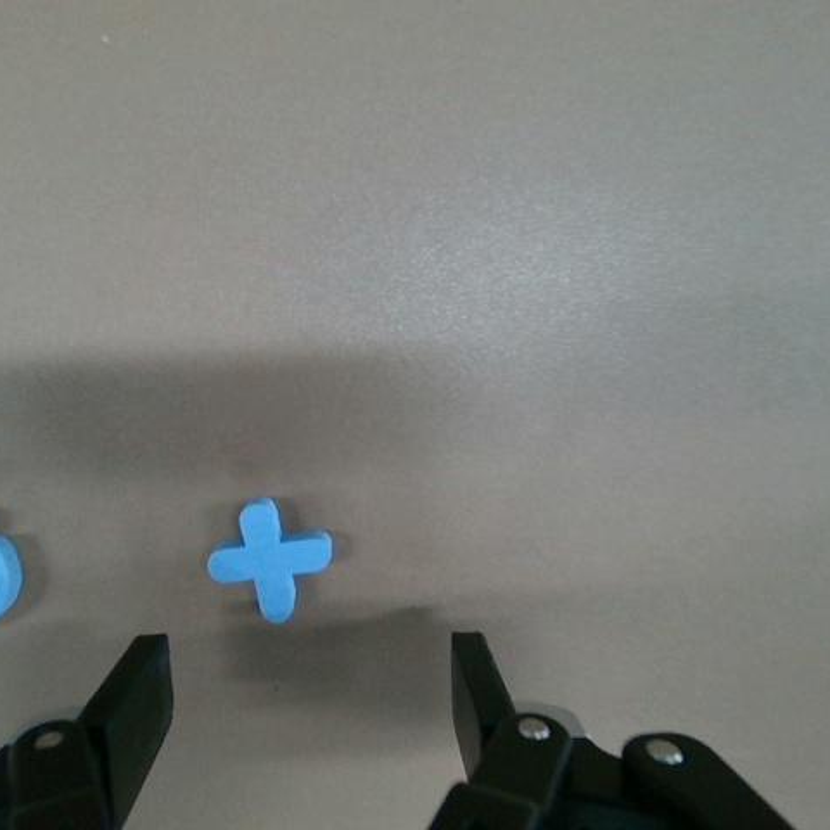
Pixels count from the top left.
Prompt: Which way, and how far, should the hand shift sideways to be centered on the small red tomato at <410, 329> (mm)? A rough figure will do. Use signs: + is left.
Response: small red tomato not found

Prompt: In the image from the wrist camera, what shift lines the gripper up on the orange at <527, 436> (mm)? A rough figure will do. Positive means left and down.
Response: not in the image

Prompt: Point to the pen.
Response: can't see any pen

